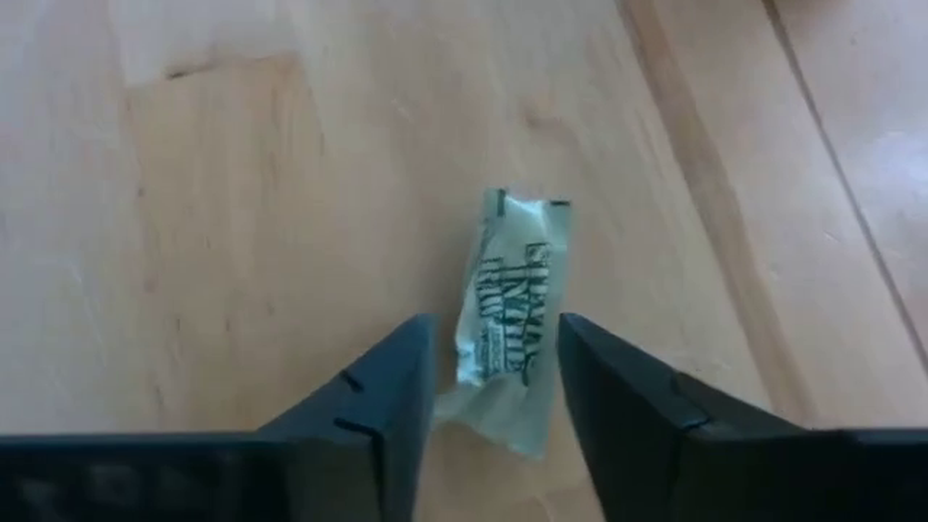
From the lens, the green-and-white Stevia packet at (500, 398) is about 0.105 m away.
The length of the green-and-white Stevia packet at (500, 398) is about 0.055 m.
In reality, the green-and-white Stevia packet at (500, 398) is 0.021 m wide.
